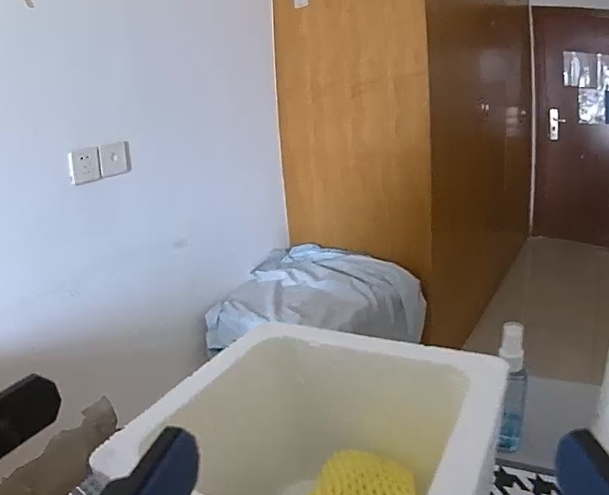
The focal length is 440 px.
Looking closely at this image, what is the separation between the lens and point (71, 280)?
3.381ft

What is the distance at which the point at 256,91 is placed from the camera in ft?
4.944

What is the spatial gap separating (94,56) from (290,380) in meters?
1.077

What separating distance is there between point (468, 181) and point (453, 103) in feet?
1.272

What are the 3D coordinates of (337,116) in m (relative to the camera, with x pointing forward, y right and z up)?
(1.482, 0.103, 0.455)

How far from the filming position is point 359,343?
0.928 ft

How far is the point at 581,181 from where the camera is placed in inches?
121.47

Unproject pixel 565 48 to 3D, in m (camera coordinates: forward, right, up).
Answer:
(2.874, 2.007, 1.709)

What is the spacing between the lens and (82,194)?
103.7cm

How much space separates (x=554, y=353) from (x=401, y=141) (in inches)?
47.93

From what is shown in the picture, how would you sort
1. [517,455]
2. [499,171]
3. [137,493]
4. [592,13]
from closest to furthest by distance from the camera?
[137,493] → [517,455] → [499,171] → [592,13]

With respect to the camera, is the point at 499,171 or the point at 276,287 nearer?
the point at 276,287

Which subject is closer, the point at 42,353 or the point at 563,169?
the point at 42,353

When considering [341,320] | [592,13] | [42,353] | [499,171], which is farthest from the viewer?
[592,13]

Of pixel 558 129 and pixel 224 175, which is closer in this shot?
pixel 224 175

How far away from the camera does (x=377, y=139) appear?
4.664ft

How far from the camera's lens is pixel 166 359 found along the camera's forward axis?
1.296 metres

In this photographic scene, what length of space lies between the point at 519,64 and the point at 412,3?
1802 millimetres

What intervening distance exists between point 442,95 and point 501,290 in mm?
1513

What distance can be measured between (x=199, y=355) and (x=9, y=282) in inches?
27.54

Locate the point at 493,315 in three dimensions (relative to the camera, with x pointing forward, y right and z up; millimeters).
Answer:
(2178, 1000, -349)

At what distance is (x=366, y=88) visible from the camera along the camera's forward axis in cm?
139.0

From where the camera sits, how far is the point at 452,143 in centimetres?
151.1
